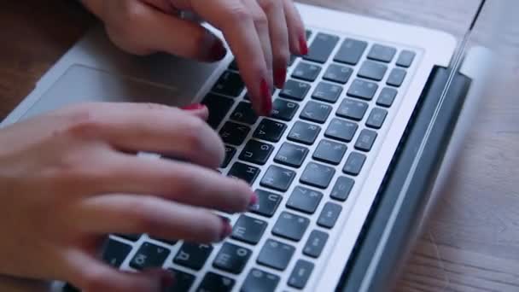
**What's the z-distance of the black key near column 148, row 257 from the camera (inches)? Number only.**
15.6

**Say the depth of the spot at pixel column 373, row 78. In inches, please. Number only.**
18.4

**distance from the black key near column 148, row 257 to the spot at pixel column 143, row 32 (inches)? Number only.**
5.1

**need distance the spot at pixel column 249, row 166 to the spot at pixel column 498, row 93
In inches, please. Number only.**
5.9

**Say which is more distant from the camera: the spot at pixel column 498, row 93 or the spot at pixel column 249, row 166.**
spot at pixel column 498, row 93

